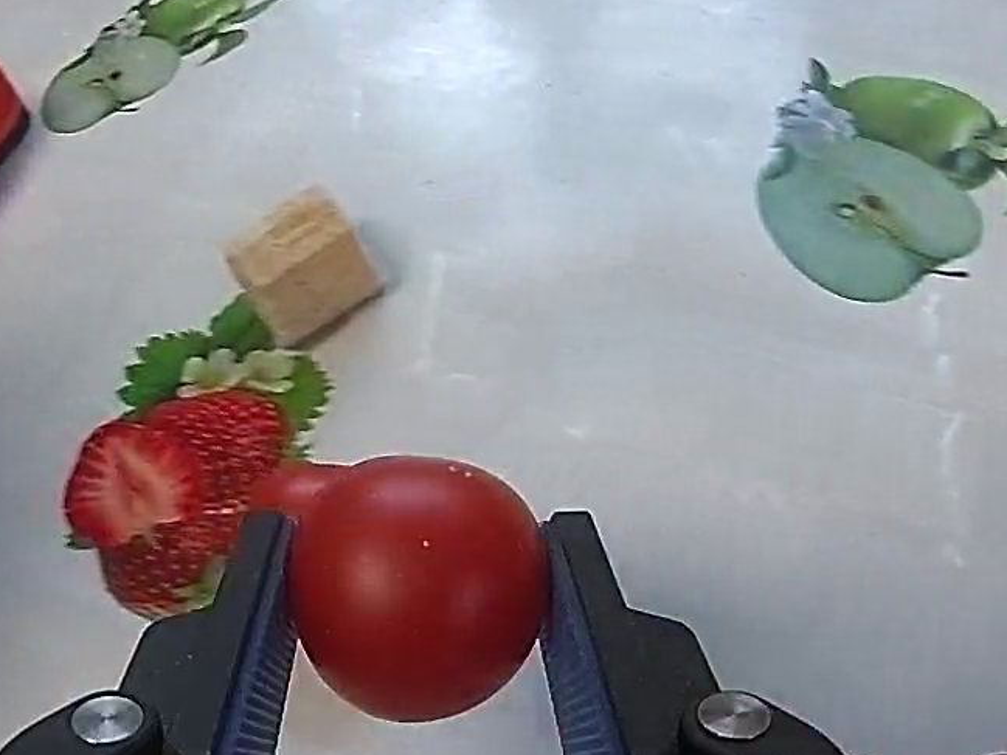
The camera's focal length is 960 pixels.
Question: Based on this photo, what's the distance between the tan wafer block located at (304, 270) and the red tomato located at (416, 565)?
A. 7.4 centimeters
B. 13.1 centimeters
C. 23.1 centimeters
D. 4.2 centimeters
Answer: B.

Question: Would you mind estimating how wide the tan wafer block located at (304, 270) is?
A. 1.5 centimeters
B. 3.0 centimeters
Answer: B.

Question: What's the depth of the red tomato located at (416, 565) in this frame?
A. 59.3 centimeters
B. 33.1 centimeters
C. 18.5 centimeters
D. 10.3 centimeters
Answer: D.

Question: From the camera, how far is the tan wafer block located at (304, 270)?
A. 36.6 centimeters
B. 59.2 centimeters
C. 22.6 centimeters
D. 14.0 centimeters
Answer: C.

